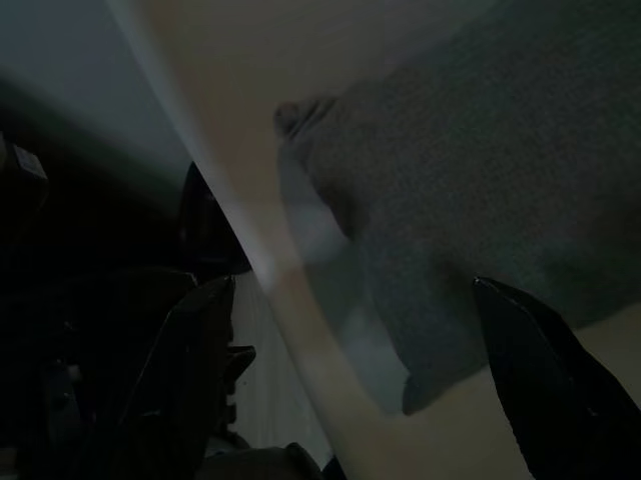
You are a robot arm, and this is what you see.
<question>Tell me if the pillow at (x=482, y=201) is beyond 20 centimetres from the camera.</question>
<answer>no</answer>
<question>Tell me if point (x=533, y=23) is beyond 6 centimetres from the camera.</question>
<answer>yes</answer>
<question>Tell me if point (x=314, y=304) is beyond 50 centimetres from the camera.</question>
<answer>no</answer>
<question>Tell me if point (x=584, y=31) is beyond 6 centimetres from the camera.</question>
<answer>yes</answer>
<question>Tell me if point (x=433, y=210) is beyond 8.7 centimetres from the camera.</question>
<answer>yes</answer>
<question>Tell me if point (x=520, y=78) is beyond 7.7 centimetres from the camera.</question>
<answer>yes</answer>
